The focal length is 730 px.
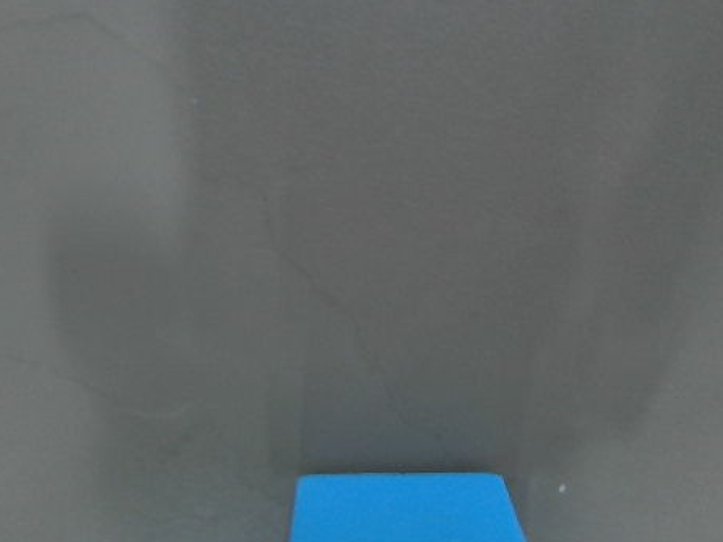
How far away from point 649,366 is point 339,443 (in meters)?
0.076

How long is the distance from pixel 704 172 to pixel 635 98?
2.3 cm

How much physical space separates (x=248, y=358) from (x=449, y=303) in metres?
0.049

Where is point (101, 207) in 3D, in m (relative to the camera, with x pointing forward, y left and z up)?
(0.159, 0.057, 0.014)

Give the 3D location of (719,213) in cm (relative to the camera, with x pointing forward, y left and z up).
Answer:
(16.3, -7.9, 1.3)

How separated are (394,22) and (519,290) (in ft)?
0.215

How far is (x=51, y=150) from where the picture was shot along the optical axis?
6.11 inches

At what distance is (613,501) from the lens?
7.21 inches

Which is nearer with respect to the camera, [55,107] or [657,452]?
[55,107]

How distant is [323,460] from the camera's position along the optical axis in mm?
178

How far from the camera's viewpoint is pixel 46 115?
15.3 cm

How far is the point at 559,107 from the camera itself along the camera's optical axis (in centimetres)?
15.5

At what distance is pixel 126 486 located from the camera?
0.587ft

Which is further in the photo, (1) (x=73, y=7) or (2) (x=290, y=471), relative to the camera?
(2) (x=290, y=471)

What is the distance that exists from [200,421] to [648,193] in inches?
4.55

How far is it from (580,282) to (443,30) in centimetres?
6.4

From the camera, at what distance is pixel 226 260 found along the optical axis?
0.163 metres

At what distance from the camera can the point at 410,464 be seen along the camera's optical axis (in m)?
0.179

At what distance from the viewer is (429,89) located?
0.153m

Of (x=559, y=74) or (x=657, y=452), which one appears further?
(x=657, y=452)

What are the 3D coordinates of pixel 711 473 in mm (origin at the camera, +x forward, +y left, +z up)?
(182, -86, -50)
